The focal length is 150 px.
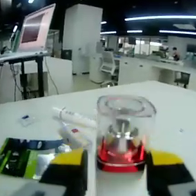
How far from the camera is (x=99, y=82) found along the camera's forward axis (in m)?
3.846

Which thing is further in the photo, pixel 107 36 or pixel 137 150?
pixel 107 36

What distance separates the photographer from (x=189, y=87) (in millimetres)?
1888

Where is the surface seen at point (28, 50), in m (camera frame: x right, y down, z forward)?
(-0.385, -0.251, 0.697)

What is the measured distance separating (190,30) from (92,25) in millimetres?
3444

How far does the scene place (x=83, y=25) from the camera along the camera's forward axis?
4410 millimetres

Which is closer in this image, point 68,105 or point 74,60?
point 68,105

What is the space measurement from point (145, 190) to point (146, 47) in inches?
196.57

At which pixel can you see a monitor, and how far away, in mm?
[35,32], 664 mm

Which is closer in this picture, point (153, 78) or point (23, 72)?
point (23, 72)

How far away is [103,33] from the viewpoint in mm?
5203

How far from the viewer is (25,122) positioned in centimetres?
37.5

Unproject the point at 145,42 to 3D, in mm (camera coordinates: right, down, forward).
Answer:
(1597, -1907, 4529)

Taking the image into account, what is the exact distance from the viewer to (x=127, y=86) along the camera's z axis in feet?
2.691

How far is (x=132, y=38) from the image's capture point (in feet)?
14.922

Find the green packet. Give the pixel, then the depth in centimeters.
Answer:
(22, 157), 24.1 centimeters

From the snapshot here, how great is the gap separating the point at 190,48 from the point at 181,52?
0.353m

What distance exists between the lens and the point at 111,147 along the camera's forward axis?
0.092 metres

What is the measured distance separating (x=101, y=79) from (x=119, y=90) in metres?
3.078
